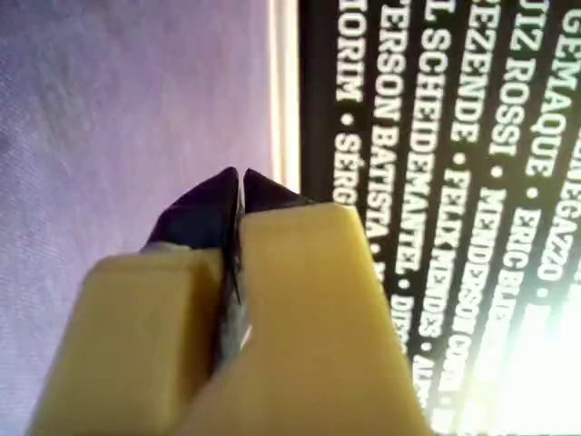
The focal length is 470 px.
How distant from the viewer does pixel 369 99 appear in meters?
0.55

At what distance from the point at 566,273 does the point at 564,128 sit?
0.579 feet

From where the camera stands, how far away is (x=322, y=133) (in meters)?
0.59

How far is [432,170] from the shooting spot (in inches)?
22.46

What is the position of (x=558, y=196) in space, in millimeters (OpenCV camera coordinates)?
(286, -45, 534)

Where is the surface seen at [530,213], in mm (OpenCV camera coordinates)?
(265, -27, 554)

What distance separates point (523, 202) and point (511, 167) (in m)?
0.04

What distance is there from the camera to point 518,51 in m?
0.48

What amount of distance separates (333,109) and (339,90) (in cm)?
2.3

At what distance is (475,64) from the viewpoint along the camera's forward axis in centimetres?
49.8

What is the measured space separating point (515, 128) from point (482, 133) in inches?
1.29

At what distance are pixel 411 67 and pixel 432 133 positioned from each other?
7.5cm

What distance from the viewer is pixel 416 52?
511mm

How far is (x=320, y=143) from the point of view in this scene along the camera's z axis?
23.56 inches

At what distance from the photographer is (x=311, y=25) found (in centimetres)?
52.7

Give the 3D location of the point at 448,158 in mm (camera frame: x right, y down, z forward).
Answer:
(173, -89, 556)

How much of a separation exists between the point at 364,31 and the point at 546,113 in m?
0.20

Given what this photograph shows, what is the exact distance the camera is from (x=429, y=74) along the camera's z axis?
0.52m
